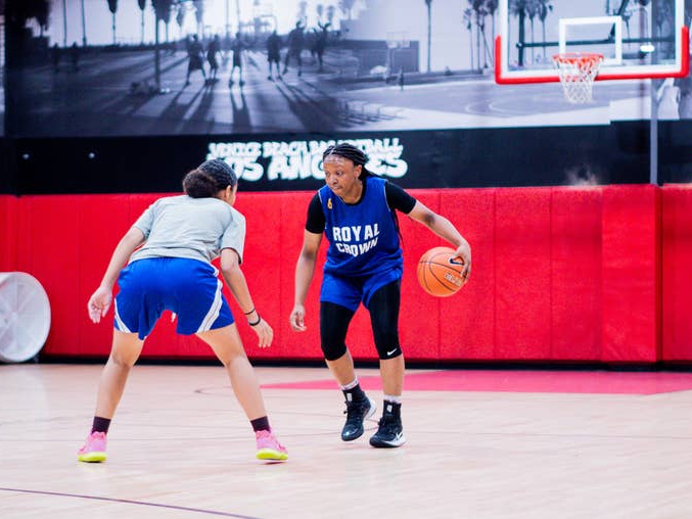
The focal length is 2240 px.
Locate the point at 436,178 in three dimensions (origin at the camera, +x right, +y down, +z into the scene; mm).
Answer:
(1122, -1003, 27587)

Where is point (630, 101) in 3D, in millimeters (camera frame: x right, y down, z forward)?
(3320, -1845, 26127)

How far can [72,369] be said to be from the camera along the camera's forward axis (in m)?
26.2

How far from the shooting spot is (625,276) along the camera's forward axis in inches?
969

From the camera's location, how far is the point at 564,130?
26619 mm

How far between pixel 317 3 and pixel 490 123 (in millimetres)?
2896

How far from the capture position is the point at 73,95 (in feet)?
97.5

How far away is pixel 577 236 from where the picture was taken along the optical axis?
25.2 meters

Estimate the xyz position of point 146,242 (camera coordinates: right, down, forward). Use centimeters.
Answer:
(-97, -8, 1088)

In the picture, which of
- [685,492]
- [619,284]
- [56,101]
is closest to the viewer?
[685,492]

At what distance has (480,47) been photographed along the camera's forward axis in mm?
26987

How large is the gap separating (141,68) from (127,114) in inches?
25.2

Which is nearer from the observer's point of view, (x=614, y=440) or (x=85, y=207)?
(x=614, y=440)

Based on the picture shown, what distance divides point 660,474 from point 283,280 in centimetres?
1679

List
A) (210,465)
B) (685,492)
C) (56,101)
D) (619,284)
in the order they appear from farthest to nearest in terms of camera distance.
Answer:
(56,101) > (619,284) > (210,465) > (685,492)

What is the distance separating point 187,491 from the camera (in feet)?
30.0

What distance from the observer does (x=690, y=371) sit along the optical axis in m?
24.9

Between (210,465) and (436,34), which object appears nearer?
(210,465)

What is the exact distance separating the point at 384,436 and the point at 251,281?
1497 cm

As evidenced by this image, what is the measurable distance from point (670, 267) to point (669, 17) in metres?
2.90

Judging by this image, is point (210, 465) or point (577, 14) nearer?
point (210, 465)

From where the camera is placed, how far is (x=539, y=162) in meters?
26.8

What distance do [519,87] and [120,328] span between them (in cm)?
1663
